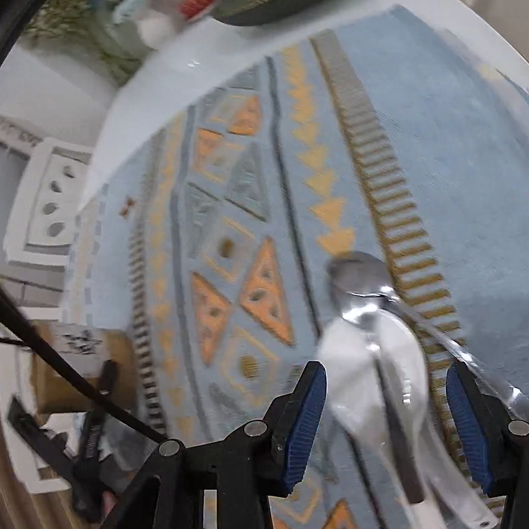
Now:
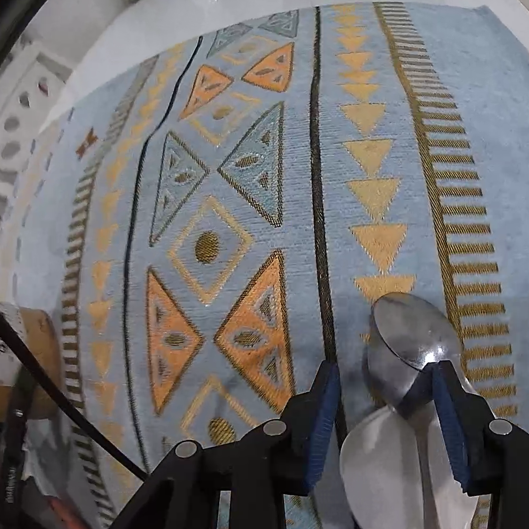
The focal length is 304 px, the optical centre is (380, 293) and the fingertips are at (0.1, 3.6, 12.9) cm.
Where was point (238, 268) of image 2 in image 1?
[247, 254]
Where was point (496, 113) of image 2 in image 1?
[405, 94]
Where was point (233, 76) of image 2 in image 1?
[222, 132]
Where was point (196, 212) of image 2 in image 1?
[216, 228]
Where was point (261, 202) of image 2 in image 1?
[254, 209]
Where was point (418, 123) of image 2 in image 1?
[343, 125]
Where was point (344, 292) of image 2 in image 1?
[312, 250]
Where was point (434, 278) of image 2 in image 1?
[367, 224]
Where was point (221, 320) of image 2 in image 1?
[241, 289]
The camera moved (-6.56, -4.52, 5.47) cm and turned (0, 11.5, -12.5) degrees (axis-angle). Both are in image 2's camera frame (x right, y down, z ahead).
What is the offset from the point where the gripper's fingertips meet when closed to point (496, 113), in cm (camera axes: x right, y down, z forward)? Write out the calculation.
Same point in image 1: (405, 94)
Lens distortion: too large to triangulate
Estimated depth ≈ 16.8 cm
Right of the camera ≈ 7.9 cm
Down from the camera ≈ -12.2 cm
From the fingertips = (right, down, depth) - fingertips = (7.9, -12.2, 16.8) - (0.1, 3.6, 12.9) = (7.8, -15.8, 3.9) cm
If I closed now, would that point be between the fingertips? no
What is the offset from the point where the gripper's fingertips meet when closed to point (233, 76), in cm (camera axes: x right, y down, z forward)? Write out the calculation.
Same point in image 1: (222, 132)
Lens distortion: large, but it mostly cancels out here
Without the rotation = (222, 132) rotated by (0, -11.5, 12.5) degrees = (181, 70)
Disparity in x = 181 - 233 = -52 px
Pixels from centre = 181 - 380 = -199 px
Depth = (focal length × move right - pixels from centre × move ahead) / disparity = (304 × (-6.56) - (-199) × 5.47) / (-52) = (-1994.24 - (-1088.53)) / (-52) = -905.71 / (-52) = 17.4 cm
Right of the camera ≈ -11.7 cm
Down from the camera ≈ -17.2 cm
From the fingertips = (right, down, depth) - fingertips = (-11.7, -17.2, 17.4) - (0.1, 3.6, 12.9) = (-11.8, -20.8, 4.5) cm
If I closed now, would that point be between the fingertips? no
